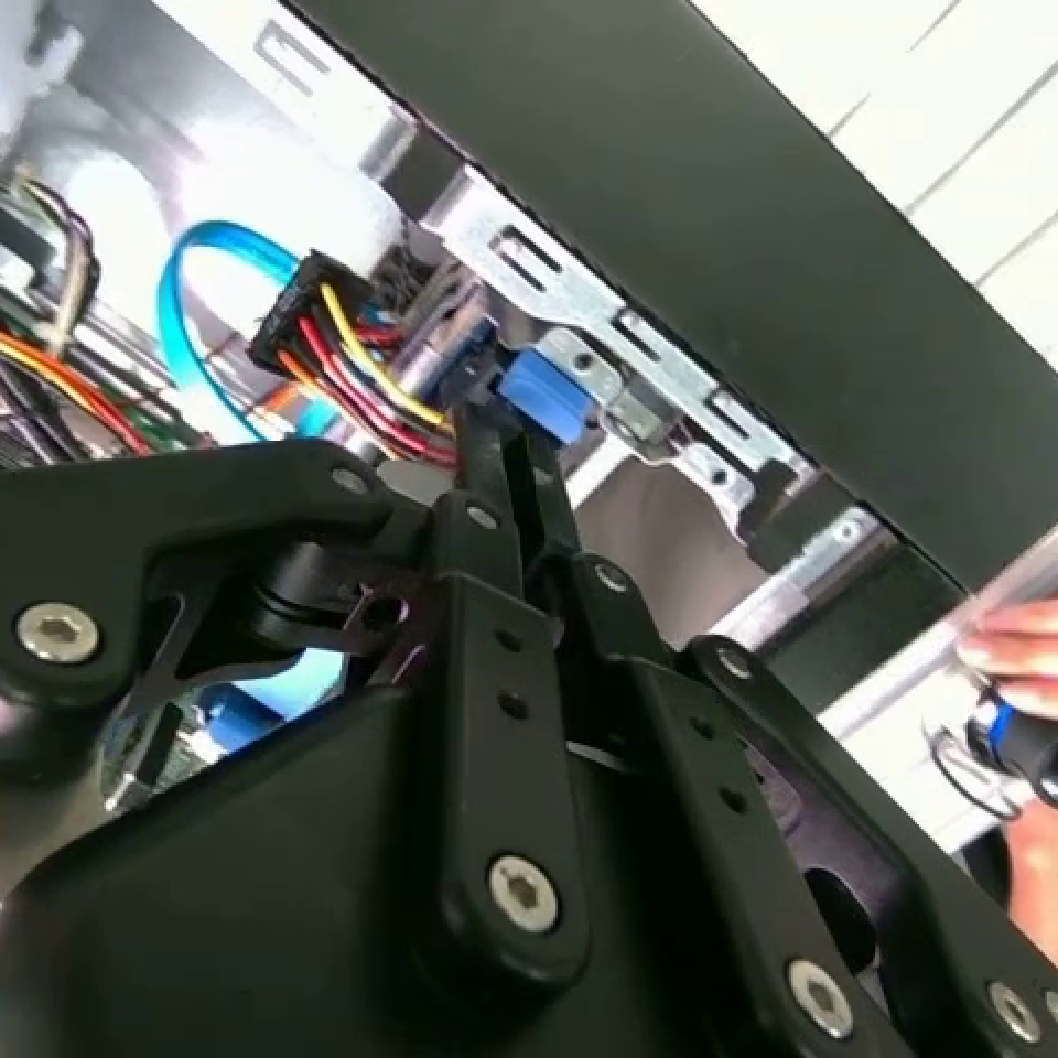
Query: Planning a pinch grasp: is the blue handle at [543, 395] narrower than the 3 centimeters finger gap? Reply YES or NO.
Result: YES
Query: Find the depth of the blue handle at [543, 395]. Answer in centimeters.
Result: 16.1
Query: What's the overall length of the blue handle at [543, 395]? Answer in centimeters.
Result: 1.9
